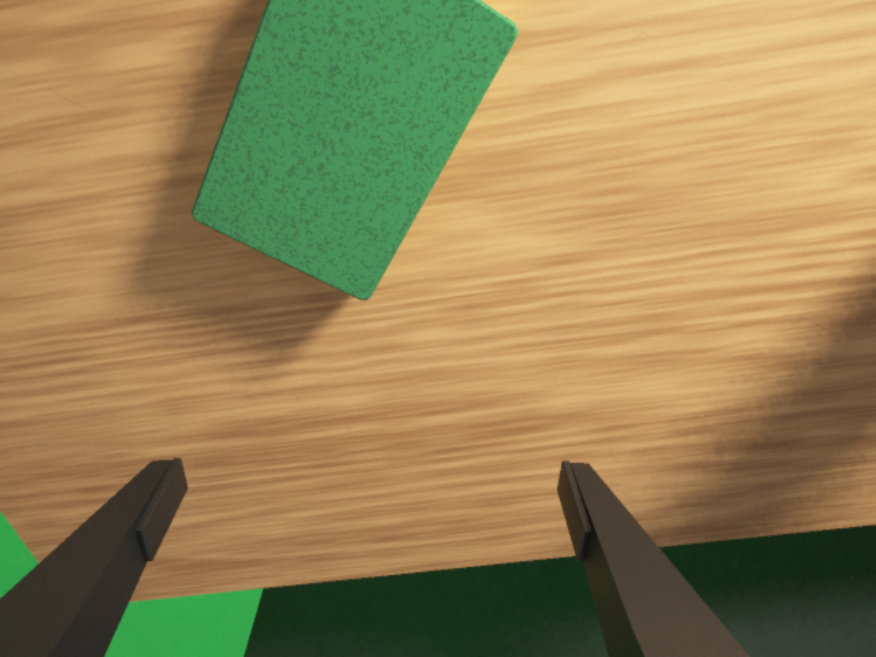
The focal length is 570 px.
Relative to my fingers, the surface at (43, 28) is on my left.
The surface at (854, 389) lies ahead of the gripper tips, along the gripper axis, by eleven centimetres.
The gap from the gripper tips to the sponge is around eleven centimetres.
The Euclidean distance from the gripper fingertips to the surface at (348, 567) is twenty-one centimetres.
